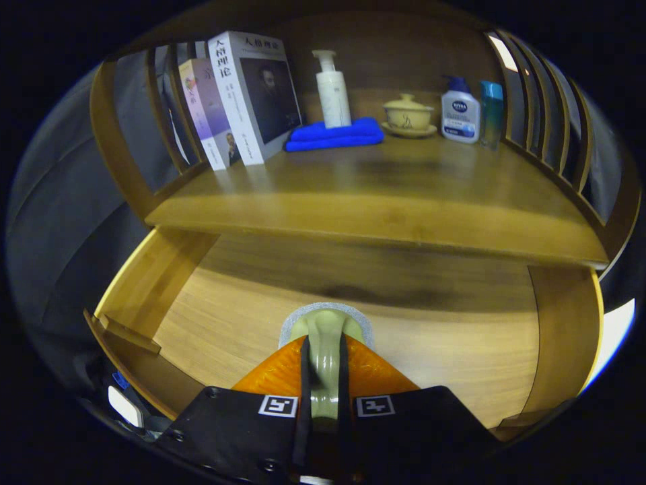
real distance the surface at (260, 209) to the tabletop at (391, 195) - 111 millimeters
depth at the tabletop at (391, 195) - 169 millimeters
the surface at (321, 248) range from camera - 297 millimeters
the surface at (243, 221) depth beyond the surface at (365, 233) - 36 millimeters
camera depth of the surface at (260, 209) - 185 millimeters
